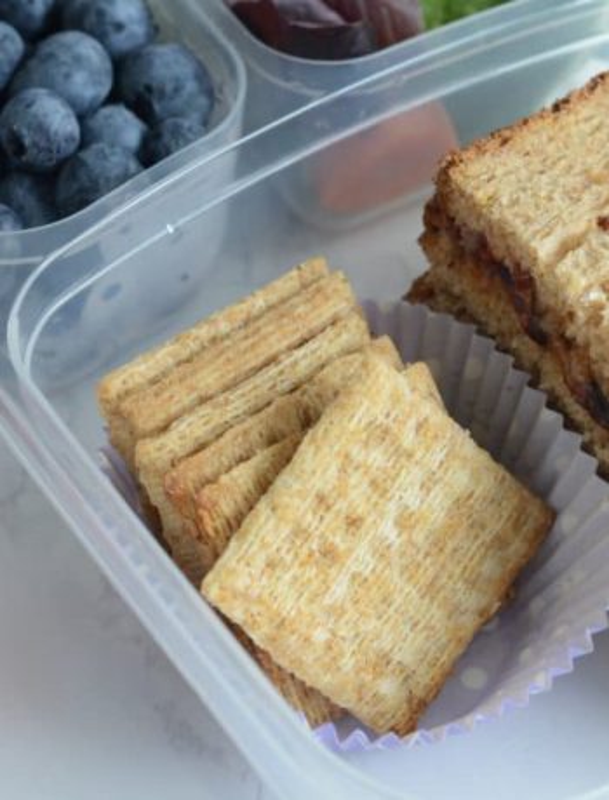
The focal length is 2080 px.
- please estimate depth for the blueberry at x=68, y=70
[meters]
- The depth is 0.363 m.
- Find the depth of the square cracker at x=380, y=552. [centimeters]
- The depth is 31.4 cm.
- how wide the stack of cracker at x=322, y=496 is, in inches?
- Around 1.8 in, I'd say.
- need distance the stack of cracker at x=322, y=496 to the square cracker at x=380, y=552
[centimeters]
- Straight line: 1.3 cm.
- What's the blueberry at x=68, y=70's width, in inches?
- Best guess: 0.6 in.
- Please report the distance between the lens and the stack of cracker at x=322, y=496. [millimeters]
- 309 mm, roughly.
